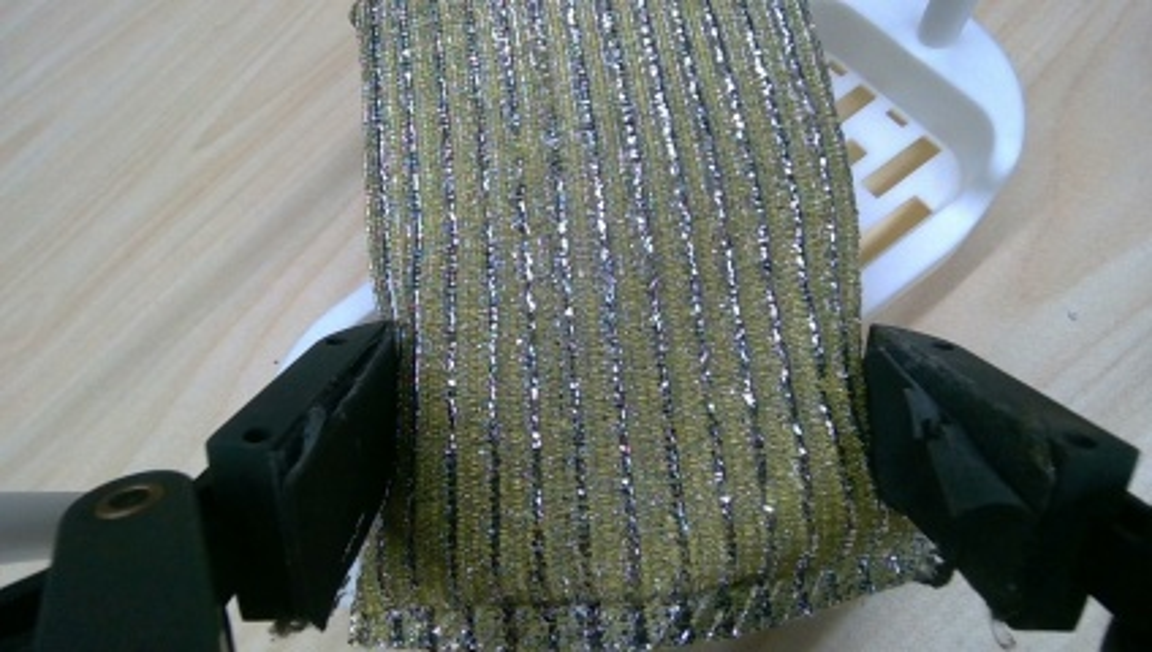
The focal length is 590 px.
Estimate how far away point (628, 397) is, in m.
0.09
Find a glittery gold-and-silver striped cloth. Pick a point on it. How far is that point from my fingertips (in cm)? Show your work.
Where the fingertips would meet: pixel (626, 365), depth ~ 11.4 cm
Glittery gold-and-silver striped cloth: pixel (634, 509), depth ~ 8.4 cm
Forward = object depth - fingertip depth = 8.4 - 11.4 = -3.0 cm
Right of the fingertips ~ -0.1 cm
Down from the fingertips ~ 1.9 cm
Total distance = sqrt(forward**2 + right**2 + down**2) = sqrt((-3.0)**2 + (-0.1)**2 + 1.9**2) = 3.6 cm
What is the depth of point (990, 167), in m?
0.11
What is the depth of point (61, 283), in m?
0.17
